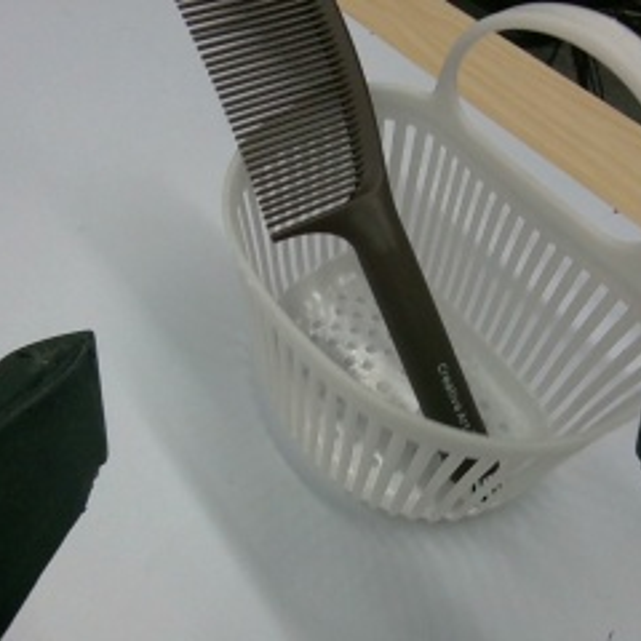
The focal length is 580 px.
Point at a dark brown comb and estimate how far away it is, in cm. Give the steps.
Location: (319, 121)
Endpoints: (274, 239), (391, 193)
Size in pixels = √((391 − 274)² + (239 − 193)²) = 126 px
True size ≈ 4.0 cm
Distance from the camera = focal length × true size ÷ size in pixels = 580 × 4.0 ÷ 126 = 18.4 cm
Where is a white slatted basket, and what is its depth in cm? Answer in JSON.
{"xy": [559, 321], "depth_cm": 19.6}
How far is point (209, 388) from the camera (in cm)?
24.2
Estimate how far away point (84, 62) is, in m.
0.363
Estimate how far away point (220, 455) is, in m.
0.226
